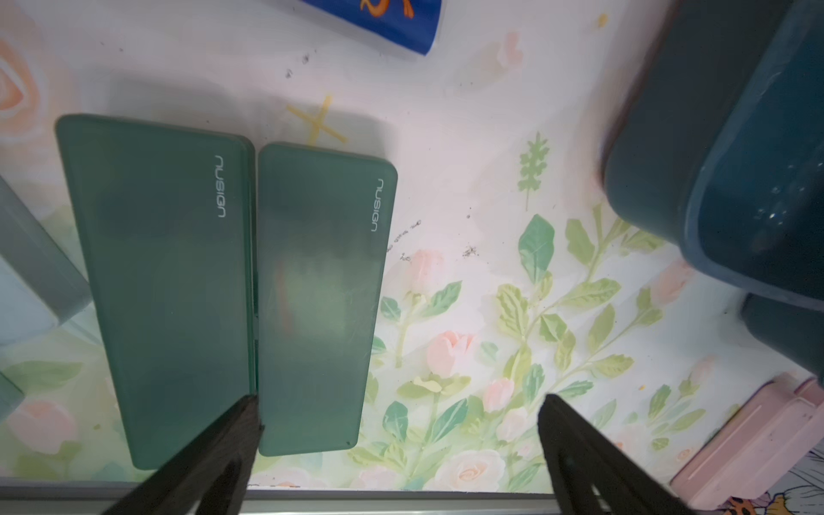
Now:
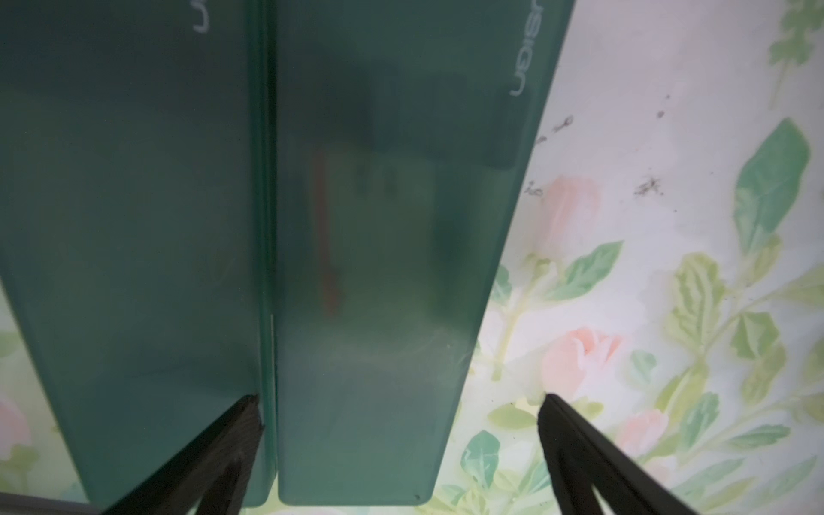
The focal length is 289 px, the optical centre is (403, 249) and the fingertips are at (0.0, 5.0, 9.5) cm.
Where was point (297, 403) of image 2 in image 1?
[270, 390]
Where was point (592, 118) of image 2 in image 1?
[431, 221]
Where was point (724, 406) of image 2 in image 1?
[546, 371]
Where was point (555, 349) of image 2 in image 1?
[433, 345]
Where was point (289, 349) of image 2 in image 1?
[265, 358]
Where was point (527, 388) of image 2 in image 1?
[420, 371]
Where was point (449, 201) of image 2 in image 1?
[349, 276]
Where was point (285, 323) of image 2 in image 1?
[262, 344]
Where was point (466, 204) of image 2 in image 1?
[357, 276]
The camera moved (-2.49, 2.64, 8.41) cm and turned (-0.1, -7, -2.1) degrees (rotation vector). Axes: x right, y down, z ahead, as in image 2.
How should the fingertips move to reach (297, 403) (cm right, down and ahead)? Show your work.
In image 1: (270, 390)
Lens distortion: small, but non-square pixels can throw off triangulation
Estimated depth: about 10.4 cm
Right of the camera: about -3.8 cm
Down from the camera: about 5.2 cm
From the fingertips = (right, down, depth) - fingertips = (-3.8, 5.2, 10.4) - (0.0, 5.0, 9.5) = (-3.8, 0.2, 0.9) cm
Between the fingers? maybe
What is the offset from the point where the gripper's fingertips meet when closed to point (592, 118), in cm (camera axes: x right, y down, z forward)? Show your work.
In image 1: (431, 221)
Lens distortion: small
Corrected for the turn = (431, 221) rotated by (0.1, 7, 2.1) degrees = (468, 222)
Parallax in x = 468 - 592 = -124 px
Pixels from centre = 468 - 403 = 65 px
Depth = (focal length * move right - pixels from centre * move ahead) / parallax = (289 * (-2.49) - 65 * 8.41) / (-124) = (-719.61 - 546.65) / (-124) = -1266.26 / (-124) = 10.2 cm
Right of the camera: about 6.7 cm
Down from the camera: about -4.3 cm
From the fingertips = (right, down, depth) - fingertips = (6.7, -4.3, 10.2) - (0.0, 5.0, 9.5) = (6.7, -9.3, 0.7) cm
Between the fingers? no
